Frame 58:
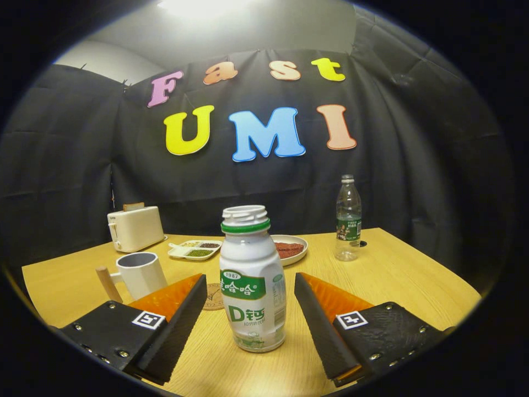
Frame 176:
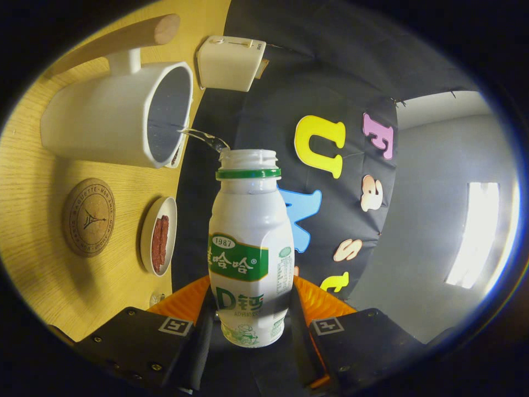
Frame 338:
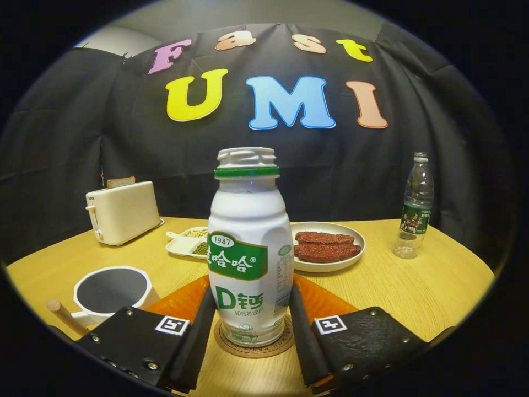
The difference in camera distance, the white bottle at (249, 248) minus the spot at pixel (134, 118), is -0.669 meters.
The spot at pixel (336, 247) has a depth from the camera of 0.303 meters.
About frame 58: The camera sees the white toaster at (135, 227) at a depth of 0.541 meters.
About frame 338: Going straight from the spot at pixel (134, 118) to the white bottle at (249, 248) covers 1.165 meters.
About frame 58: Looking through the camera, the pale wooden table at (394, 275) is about 0.261 meters away.
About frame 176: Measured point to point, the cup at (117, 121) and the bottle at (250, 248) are 0.105 meters apart.
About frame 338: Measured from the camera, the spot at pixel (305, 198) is 0.748 meters away.
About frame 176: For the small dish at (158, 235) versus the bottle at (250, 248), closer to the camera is the bottle.
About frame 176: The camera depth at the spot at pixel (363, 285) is 1.205 meters.
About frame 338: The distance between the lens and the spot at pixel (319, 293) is 0.102 meters.
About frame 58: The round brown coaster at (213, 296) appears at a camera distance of 0.272 meters.
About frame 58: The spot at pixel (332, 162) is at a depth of 0.858 meters.
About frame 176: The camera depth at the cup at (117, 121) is 0.060 meters.
